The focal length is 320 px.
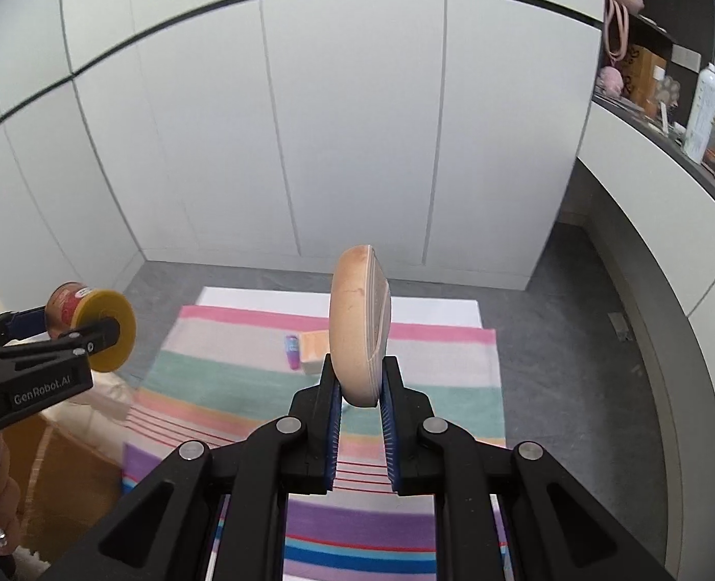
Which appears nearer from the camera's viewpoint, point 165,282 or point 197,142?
point 197,142

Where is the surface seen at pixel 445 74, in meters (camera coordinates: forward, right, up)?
(0.646, 0.226, 0.548)

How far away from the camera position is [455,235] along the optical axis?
1030 mm

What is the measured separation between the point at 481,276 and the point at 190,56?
1.26 meters

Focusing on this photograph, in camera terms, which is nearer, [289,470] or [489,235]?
[289,470]

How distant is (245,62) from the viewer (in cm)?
67.2

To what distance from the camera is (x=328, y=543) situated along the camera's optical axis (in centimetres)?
30.4

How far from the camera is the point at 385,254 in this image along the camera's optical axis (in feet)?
3.74

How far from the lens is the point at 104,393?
1.269ft

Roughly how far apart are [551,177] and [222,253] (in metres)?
1.28

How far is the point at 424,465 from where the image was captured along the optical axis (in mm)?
67

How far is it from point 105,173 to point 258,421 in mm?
1332

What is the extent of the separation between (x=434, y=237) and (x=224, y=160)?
76.0 centimetres

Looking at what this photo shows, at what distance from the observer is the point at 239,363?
489 millimetres

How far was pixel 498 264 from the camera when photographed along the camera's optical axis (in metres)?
1.09

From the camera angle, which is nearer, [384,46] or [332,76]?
[384,46]

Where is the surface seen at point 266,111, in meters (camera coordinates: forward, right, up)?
(0.788, -0.264, 0.521)

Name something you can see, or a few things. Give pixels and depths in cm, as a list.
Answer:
- purple tube [292,351]: 49.3 cm
- tan makeup sponge [360,320]: 10.0 cm
